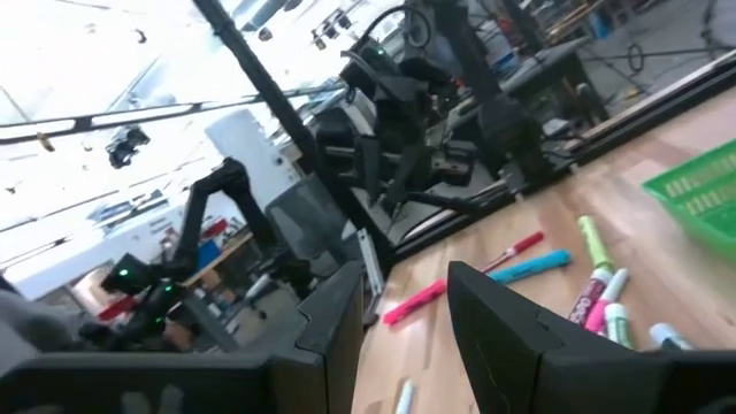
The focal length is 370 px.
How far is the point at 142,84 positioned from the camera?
3.72 meters

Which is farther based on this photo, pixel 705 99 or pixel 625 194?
pixel 705 99

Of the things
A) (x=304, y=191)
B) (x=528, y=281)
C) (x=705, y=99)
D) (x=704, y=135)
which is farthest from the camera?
(x=304, y=191)

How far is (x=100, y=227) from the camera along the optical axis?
13.270 ft

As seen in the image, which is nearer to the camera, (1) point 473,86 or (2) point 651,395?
(2) point 651,395

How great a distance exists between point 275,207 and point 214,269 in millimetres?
1758

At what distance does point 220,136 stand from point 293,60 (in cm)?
112.7

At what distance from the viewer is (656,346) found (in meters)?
0.29

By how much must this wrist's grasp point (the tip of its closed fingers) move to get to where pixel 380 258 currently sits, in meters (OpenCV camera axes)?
(0.012, 0.087, 0.721)

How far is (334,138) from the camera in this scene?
442 mm

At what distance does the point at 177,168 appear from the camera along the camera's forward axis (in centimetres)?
431.7

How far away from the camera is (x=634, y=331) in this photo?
311 millimetres

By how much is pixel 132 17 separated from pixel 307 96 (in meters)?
1.76

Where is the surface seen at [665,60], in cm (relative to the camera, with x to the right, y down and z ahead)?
(252.8, -128.2, 317.3)

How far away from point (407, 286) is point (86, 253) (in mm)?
4484

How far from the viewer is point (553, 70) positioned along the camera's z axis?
103.8 cm

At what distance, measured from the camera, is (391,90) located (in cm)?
40.3

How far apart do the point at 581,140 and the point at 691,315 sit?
0.49m

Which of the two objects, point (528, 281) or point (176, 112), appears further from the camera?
point (176, 112)

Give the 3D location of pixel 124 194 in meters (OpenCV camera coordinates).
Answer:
(-2.746, -0.172, 4.167)

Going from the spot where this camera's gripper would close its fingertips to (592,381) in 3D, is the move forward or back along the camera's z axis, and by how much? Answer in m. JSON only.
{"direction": "back", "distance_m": 0.063}

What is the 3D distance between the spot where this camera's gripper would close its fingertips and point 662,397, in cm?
7.5

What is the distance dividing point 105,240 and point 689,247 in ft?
15.95

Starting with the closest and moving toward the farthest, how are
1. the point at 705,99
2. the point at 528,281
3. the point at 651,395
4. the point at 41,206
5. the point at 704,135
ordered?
the point at 651,395 → the point at 528,281 → the point at 704,135 → the point at 705,99 → the point at 41,206

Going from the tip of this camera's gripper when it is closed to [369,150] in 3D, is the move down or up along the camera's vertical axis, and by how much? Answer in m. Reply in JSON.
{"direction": "up", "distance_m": 0.086}

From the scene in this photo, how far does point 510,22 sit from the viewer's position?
1.54m

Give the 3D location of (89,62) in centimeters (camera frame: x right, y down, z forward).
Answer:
(-260.2, -136.9, 343.9)
